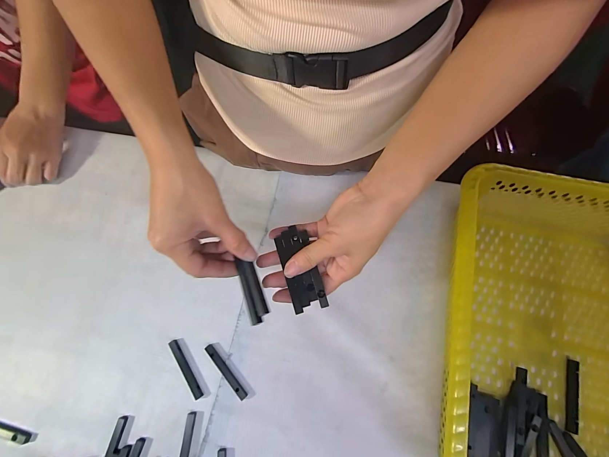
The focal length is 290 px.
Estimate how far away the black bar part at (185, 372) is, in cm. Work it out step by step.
Edge pixels: (172, 340), (200, 398)
Real size ≈ 7.8 cm
Size in pixels = √((200 - 172)² + (398 - 340)²) = 64 px
Depth = focal length × real size / size in pixels = 290 × 7.8 / 64 = 35.3 cm
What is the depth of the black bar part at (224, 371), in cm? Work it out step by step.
Edge pixels: (208, 344), (245, 398)
Real size ≈ 7.9 cm
Size in pixels = √((245 - 208)² + (398 - 344)²) = 65 px
Depth = focal length × real size / size in pixels = 290 × 7.9 / 65 = 35.2 cm
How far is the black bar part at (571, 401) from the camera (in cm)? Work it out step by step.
Edge pixels: (572, 359), (571, 433)
Real size ≈ 8.2 cm
Size in pixels = √((572 - 571)² + (433 - 359)²) = 74 px
Depth = focal length × real size / size in pixels = 290 × 8.2 / 74 = 32.1 cm
